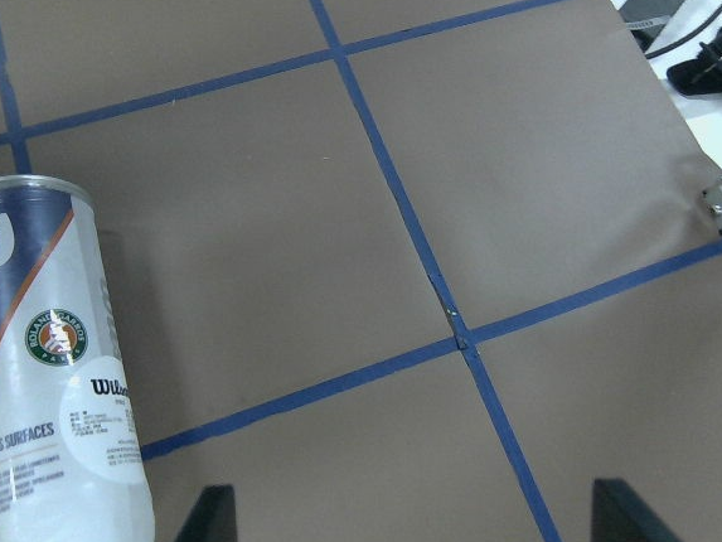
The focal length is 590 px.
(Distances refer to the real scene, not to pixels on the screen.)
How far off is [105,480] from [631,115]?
436mm

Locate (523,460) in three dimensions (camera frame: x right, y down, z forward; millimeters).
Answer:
(101, 118, 360)

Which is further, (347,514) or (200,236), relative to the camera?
(200,236)

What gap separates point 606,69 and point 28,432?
0.466 m

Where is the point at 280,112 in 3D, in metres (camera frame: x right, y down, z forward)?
(-0.059, -0.116, 0.433)

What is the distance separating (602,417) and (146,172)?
0.347 m

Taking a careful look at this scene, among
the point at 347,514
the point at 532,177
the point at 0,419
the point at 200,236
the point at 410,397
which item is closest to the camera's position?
the point at 0,419

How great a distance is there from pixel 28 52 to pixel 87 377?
27.8 cm

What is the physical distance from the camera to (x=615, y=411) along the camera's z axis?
374 mm

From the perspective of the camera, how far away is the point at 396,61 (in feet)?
1.497

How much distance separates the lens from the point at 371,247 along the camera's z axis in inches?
15.81

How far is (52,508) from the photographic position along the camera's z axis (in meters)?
0.267

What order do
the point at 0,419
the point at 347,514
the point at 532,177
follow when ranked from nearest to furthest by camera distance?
1. the point at 0,419
2. the point at 347,514
3. the point at 532,177

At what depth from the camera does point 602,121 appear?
450mm

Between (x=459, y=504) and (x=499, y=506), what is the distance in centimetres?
2.5

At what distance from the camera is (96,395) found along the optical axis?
29.6 cm

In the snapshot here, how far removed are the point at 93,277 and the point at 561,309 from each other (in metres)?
0.294

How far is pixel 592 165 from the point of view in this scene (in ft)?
1.430

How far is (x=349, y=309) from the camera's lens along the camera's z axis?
38.6 centimetres

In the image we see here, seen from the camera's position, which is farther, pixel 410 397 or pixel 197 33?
pixel 197 33

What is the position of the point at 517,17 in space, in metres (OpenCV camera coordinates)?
(0.127, -0.207, 0.480)

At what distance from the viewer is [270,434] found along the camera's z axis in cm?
35.5

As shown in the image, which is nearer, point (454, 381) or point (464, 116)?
point (454, 381)
